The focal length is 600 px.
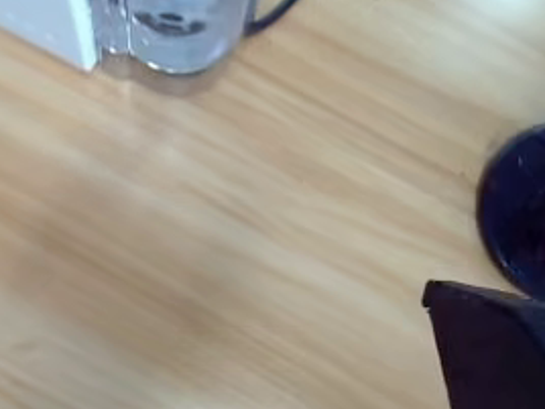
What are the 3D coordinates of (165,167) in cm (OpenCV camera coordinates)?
(-6.0, -2.1, 34.7)

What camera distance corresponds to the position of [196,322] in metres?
0.323

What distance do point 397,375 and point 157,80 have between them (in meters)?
0.211

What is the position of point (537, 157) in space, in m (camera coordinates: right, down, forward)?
(0.150, -0.024, 0.380)

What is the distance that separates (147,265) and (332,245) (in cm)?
10.5

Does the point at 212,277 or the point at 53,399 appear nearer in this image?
the point at 53,399

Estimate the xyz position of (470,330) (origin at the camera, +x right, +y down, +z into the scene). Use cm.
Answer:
(3.4, 2.2, 10.7)

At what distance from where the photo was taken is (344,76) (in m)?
0.385

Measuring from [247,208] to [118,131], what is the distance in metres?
0.085

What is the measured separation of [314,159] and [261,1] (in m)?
0.101

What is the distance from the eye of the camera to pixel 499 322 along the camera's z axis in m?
0.099

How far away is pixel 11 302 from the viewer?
0.307 meters

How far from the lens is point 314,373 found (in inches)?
12.85

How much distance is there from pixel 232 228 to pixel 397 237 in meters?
0.095

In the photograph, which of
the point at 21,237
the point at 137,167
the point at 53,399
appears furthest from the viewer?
the point at 137,167

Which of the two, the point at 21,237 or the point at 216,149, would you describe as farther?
the point at 216,149

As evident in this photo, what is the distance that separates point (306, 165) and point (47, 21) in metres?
0.158

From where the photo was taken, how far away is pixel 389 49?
1.299 ft

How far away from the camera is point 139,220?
33.5 cm

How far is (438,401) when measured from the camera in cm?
33.5

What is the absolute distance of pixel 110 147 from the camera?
1.132ft

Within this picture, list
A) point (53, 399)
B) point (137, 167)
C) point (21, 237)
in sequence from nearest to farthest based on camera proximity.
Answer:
point (53, 399) < point (21, 237) < point (137, 167)

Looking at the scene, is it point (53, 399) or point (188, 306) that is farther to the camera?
point (188, 306)
